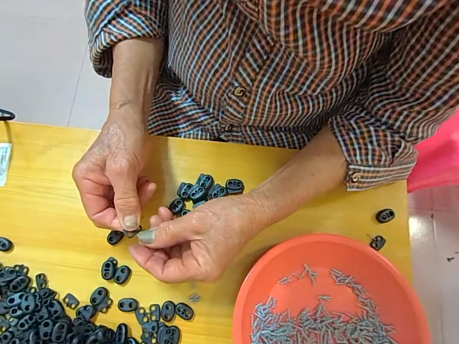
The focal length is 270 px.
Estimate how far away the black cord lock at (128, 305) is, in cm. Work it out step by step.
Endpoints: (117, 305), (138, 305)
Actual size: about 2.4 cm
Size in the image = 138 - 117 = 21 px
Distance = focal length * actual size / size in the image = 270 * 2.4 / 21 = 30.9 cm
